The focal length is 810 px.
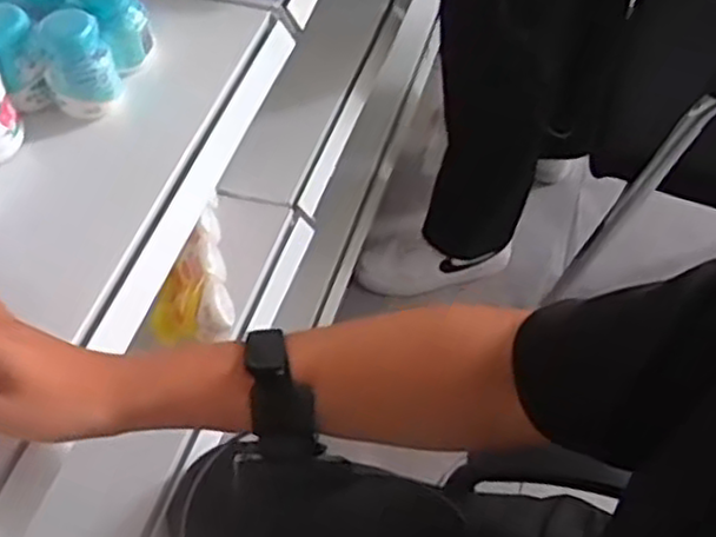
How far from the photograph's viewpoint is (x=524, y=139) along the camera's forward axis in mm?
1249

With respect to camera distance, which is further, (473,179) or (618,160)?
(473,179)

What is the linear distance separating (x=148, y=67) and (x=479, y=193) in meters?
0.72

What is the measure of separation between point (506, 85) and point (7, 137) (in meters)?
0.77

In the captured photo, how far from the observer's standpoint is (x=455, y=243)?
134.6 cm

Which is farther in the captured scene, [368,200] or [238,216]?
[368,200]

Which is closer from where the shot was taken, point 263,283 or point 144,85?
point 144,85

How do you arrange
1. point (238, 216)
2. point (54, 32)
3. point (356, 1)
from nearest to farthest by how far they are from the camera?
point (54, 32), point (238, 216), point (356, 1)

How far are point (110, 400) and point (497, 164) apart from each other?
0.94 meters

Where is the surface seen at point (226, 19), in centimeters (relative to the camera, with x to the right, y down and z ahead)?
(-12.3, -23.3, 75.8)

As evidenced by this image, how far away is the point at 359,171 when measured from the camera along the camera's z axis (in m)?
1.42

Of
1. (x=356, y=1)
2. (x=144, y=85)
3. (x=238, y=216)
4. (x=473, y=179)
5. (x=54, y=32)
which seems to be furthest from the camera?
(x=356, y=1)

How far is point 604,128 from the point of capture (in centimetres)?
124.6

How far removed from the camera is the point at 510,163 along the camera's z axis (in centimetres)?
128.1

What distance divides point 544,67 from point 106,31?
0.70 m

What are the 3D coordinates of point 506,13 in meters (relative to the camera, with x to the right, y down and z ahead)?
(0.199, -0.342, 1.107)

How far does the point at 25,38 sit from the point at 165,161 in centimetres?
14.9

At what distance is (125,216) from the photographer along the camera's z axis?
0.68 meters

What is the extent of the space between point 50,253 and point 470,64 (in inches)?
28.16

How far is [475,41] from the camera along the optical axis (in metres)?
1.14

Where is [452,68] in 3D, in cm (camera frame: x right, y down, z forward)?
(13.5, -28.5, 117.4)

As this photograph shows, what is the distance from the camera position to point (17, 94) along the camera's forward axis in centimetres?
63.5

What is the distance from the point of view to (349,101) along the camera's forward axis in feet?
3.51
